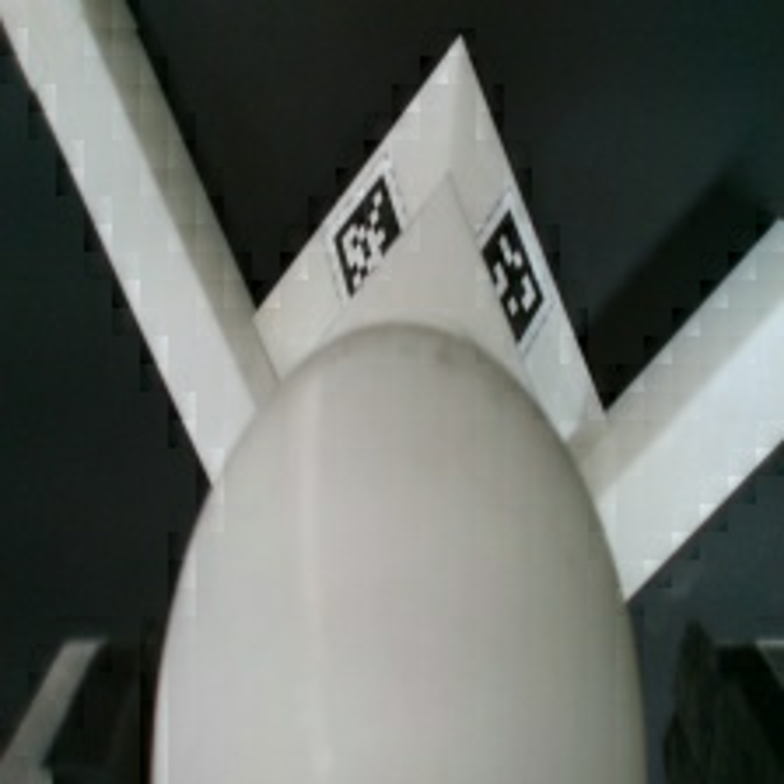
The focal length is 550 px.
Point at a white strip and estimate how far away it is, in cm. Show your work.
Pixel: (110, 117)
Opposite edges: (104, 241), (206, 196)
Size in the image = √((206 - 104)² + (241 - 196)²) = 111 px
Real size ≈ 3.3 cm
Depth = focal length × real size / size in the image = 550 × 3.3 / 111 = 16.4 cm
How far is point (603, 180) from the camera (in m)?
0.181
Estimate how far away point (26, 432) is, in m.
0.208
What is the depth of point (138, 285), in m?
0.165
